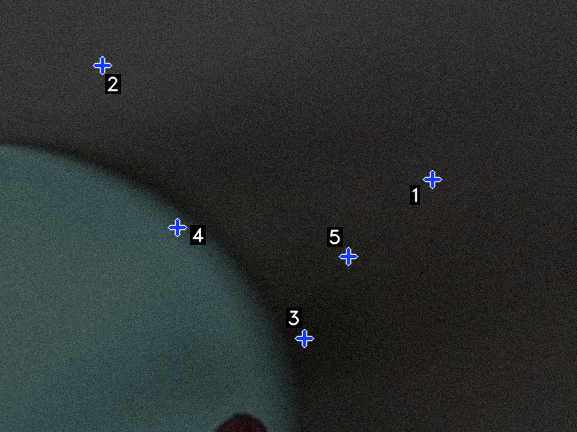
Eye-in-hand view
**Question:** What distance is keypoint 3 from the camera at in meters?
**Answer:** 0.274 m

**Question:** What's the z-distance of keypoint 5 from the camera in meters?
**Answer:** 0.267 m

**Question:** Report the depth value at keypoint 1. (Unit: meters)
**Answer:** 0.261 m

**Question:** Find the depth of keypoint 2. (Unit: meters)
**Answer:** 0.250 m

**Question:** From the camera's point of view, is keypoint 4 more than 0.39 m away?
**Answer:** No

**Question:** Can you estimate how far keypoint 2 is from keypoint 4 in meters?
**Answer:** 0.059 m

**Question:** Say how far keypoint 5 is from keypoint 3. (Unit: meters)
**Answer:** 0.034 m

